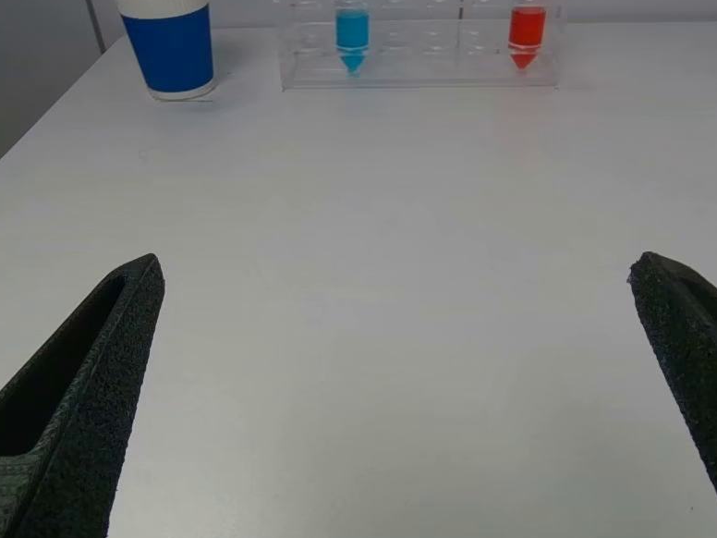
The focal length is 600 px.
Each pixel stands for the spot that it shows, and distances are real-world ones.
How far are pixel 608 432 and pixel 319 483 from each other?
12.2cm

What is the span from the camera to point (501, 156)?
1.410ft

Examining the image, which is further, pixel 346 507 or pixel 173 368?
pixel 173 368

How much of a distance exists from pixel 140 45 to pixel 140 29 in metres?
0.015

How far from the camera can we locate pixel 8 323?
1.014 ft

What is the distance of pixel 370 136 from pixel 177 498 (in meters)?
0.308

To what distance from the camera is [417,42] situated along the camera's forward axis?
56.7 centimetres

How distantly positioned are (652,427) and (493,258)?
12.6 cm

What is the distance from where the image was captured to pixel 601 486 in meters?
0.227

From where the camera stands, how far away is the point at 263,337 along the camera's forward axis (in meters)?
0.295

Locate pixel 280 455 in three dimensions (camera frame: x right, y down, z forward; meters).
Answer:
(-0.032, 0.077, 0.243)

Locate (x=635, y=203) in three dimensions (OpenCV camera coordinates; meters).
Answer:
(0.176, -0.041, 0.380)

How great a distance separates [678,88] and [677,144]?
0.107m

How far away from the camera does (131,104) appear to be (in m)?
0.514

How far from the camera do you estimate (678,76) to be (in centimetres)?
53.7

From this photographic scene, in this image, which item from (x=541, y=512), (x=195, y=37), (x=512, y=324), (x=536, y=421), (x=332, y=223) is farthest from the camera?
(x=195, y=37)

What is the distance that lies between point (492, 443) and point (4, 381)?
8.95 inches

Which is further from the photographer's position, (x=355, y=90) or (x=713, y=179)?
(x=355, y=90)

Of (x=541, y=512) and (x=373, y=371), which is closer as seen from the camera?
(x=541, y=512)

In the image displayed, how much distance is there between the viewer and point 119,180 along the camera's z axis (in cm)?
41.6

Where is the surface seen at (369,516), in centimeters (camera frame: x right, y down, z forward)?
(0.4, 9.3, 22.0)

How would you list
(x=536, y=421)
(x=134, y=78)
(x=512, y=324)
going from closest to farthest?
1. (x=536, y=421)
2. (x=512, y=324)
3. (x=134, y=78)

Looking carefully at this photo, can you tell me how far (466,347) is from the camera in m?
0.286
